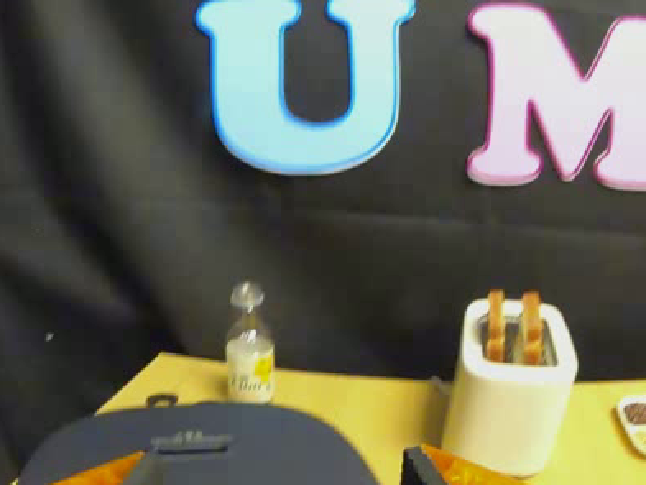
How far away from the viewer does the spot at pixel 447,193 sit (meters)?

0.753 m, roughly.

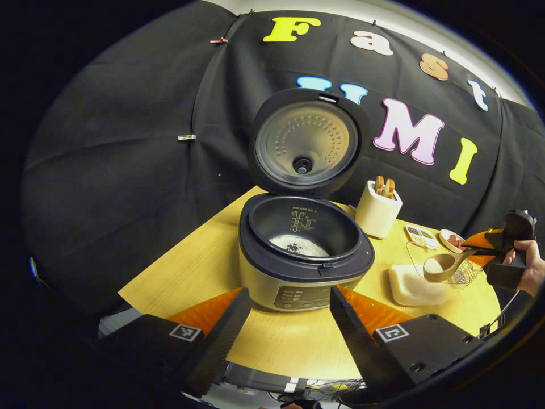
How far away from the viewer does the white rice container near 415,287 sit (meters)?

0.271 m, roughly.

